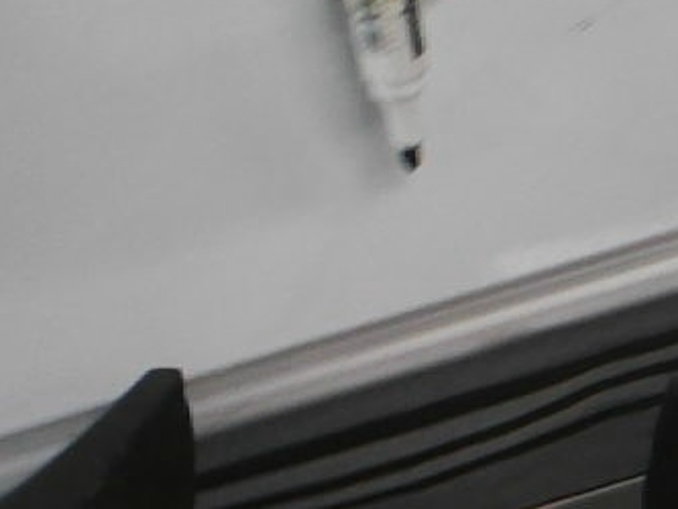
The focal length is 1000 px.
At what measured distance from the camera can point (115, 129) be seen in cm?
23.5

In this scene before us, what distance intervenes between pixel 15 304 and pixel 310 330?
74 millimetres

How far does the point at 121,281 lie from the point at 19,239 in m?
0.03

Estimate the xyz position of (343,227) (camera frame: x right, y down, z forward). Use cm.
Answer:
(0.1, -0.7, 25.6)

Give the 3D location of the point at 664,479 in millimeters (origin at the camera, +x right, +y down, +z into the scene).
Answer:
(35, 24, 108)

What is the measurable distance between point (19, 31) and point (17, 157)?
3.1 centimetres

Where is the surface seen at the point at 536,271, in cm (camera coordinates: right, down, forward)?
(5.4, 0.5, 27.3)

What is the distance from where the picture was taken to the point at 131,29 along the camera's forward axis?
0.22 meters

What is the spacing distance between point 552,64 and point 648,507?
0.14 meters

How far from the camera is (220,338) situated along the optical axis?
0.887 feet

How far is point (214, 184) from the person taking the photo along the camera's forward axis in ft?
0.81

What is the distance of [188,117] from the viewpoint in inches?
9.27

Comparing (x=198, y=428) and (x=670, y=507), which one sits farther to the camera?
(x=198, y=428)

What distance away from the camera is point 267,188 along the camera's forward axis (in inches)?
9.75

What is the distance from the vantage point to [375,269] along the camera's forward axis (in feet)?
0.87

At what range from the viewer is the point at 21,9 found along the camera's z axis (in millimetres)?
218

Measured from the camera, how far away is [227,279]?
0.26m

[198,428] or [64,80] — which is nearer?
[64,80]

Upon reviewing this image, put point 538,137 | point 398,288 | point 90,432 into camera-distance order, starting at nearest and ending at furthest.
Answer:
point 90,432
point 538,137
point 398,288

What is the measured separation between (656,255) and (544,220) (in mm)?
36

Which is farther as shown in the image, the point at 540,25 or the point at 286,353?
the point at 286,353

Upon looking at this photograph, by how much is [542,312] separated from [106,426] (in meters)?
0.19

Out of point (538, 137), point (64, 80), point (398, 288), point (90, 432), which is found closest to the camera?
point (90, 432)
